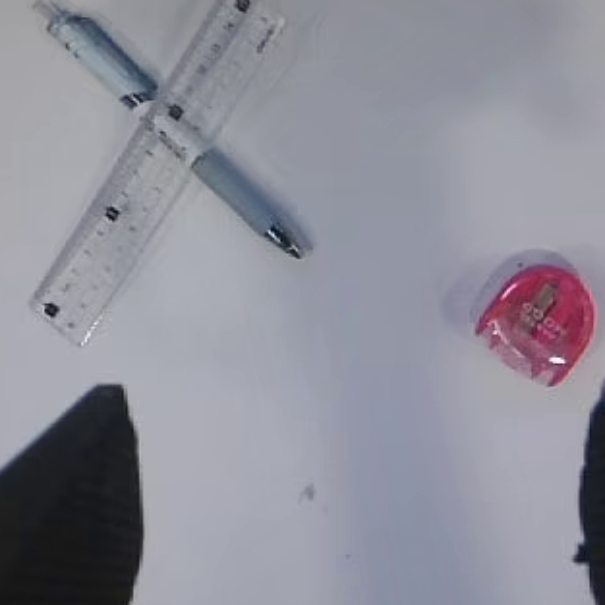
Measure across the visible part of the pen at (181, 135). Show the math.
True size ≈ 15.0 cm
Endpoints: (45, 0), (301, 255)
Size in the image = √((301 - 45)² + (255 - 0)²) = 361 px
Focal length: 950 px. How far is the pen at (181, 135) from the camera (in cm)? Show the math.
Depth = focal length · true size / size in the image = 950 · 15.0 / 361 = 39.5 cm
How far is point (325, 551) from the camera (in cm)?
37.5
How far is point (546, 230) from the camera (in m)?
0.36
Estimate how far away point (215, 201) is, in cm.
38.0
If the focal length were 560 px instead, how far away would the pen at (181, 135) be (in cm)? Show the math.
Depth = focal length · true size / size in the image = 560 · 15.0 / 361 = 23.3 cm
